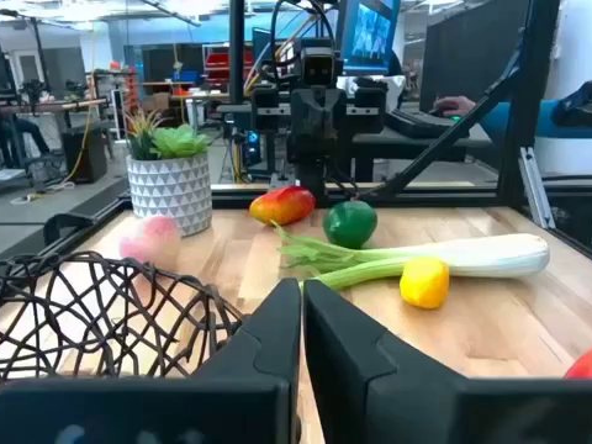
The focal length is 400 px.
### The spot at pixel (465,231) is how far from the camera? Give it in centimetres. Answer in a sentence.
The camera is separated from the spot at pixel (465,231) by 48.7 centimetres.

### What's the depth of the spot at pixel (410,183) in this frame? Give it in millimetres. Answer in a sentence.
Seen from the camera, the spot at pixel (410,183) lies at a depth of 619 millimetres.

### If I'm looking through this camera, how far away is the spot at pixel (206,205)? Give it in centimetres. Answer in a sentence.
The range from the camera to the spot at pixel (206,205) is 49.7 centimetres.

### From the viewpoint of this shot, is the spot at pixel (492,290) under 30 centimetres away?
no

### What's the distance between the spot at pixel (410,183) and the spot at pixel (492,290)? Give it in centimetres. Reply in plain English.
Straight-line distance, the spot at pixel (410,183) to the spot at pixel (492,290): 26.7 centimetres.

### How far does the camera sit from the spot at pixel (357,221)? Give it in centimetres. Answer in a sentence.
In camera coordinates, the spot at pixel (357,221) has a depth of 43.7 centimetres.

